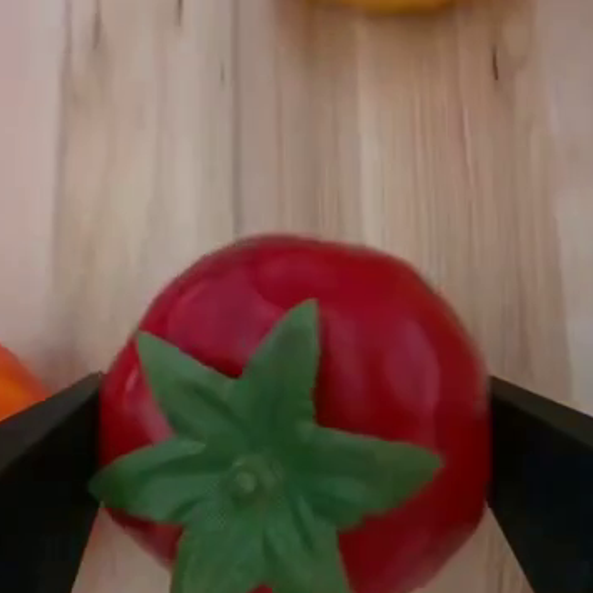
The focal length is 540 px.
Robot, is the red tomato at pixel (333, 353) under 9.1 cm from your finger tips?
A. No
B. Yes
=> B.
